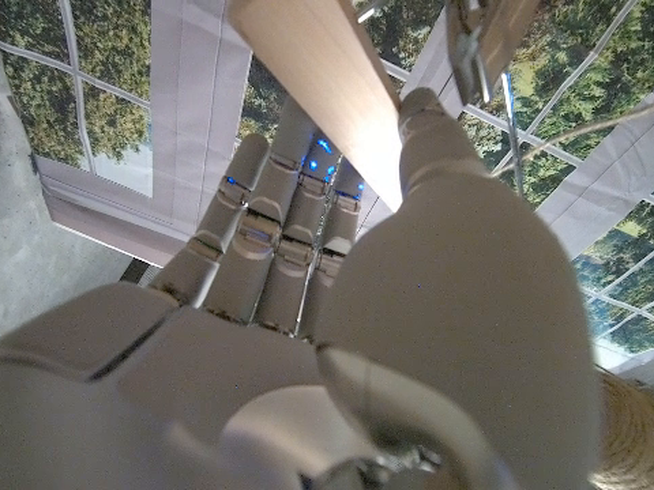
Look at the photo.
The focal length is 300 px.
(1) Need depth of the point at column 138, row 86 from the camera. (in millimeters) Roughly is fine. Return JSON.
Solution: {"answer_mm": 507}
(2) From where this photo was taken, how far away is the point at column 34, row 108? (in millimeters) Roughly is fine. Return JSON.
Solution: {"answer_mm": 539}
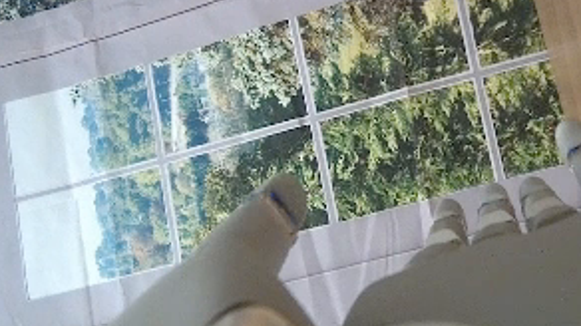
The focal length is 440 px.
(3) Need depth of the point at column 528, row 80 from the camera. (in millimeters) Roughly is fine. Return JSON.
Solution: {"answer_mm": 449}
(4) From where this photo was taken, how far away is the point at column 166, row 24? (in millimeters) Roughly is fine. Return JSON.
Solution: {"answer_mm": 612}
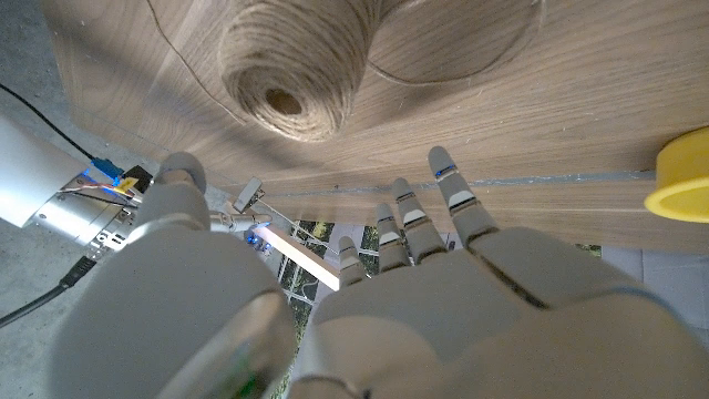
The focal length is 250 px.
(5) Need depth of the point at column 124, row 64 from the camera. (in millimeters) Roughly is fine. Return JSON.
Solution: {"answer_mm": 336}
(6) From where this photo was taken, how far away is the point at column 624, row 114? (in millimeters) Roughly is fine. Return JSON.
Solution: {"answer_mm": 199}
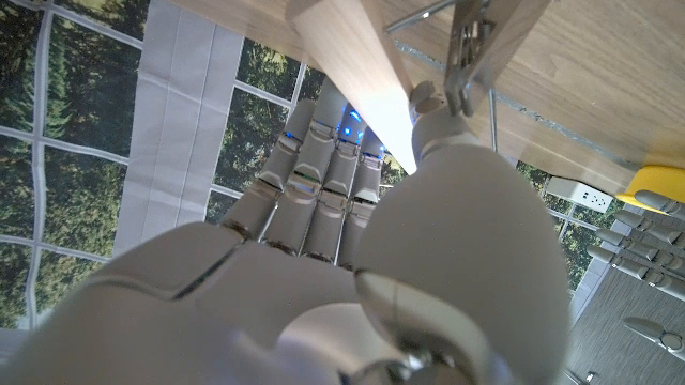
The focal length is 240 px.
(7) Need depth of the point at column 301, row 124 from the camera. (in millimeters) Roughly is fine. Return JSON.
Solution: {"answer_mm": 126}
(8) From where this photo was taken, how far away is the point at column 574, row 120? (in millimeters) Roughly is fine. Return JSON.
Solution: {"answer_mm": 280}
